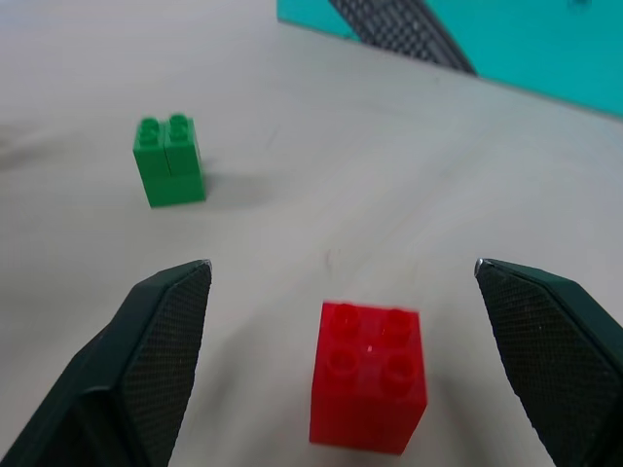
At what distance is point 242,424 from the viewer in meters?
0.12

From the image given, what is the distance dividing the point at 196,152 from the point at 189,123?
0.81 inches

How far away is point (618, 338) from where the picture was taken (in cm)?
6.3

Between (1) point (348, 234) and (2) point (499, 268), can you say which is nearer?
(2) point (499, 268)

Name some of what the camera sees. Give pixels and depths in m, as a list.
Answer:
- red cube (368,376): 0.093 m

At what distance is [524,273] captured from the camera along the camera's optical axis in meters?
0.08

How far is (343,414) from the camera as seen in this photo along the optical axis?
101 mm

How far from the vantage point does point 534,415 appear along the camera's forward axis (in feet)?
0.25

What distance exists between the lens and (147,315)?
0.07 m

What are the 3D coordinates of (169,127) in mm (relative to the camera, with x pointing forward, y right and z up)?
(203, -71, 54)

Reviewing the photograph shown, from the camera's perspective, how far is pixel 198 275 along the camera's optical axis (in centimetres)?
9.1

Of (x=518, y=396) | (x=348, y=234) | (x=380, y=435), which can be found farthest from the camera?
(x=348, y=234)

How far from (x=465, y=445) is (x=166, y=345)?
3.24 inches

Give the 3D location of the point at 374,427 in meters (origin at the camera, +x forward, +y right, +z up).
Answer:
(0.103, 0.019, -0.053)

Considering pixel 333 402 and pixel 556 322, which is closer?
pixel 556 322

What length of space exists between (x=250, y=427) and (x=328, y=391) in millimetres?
37

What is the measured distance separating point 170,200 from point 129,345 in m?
0.16

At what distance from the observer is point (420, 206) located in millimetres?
210
